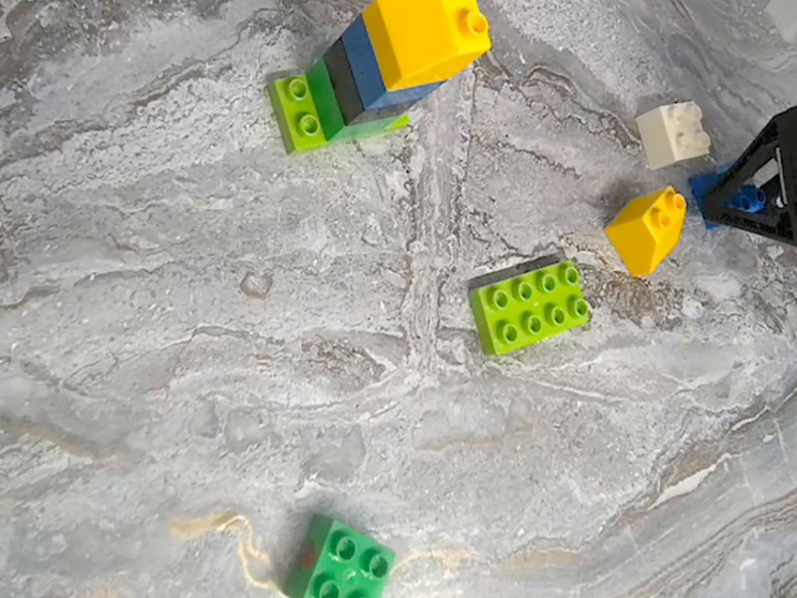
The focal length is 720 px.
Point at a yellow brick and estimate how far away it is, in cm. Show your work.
Position in the image: (425, 24)
Endpoints: (373, 46), (479, 11)
Apparent size = sqrt((479 - 373)^2 + (46 - 11)^2) = 112 px
True size: about 4.1 cm
Distance = focal length * true size / apparent size = 720 * 4.1 / 112 = 26.4 cm
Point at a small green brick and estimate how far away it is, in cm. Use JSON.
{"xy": [534, 305], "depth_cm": 35.8}
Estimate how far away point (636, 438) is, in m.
0.385
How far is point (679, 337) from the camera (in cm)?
41.3
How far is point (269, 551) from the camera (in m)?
0.289
